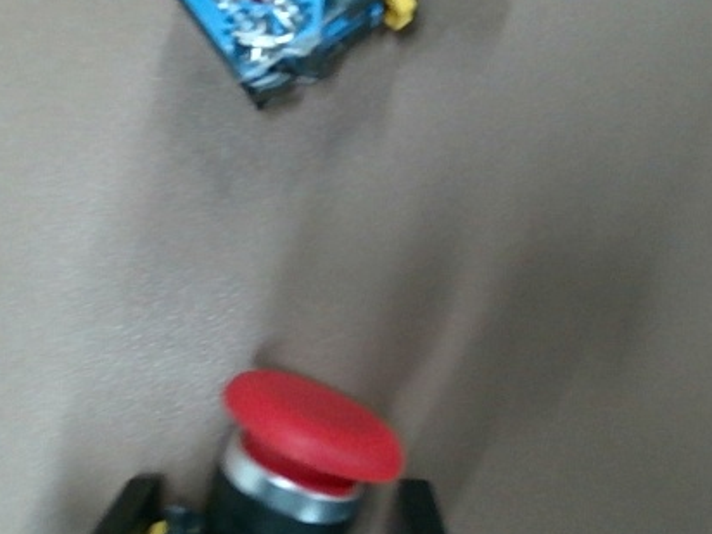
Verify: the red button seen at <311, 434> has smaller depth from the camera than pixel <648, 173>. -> yep
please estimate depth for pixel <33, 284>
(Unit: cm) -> about 14.9 cm
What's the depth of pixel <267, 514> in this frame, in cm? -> about 13.1 cm
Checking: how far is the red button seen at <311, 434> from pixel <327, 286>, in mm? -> about 37 mm
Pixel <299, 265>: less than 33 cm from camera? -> yep
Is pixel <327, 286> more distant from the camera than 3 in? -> yep
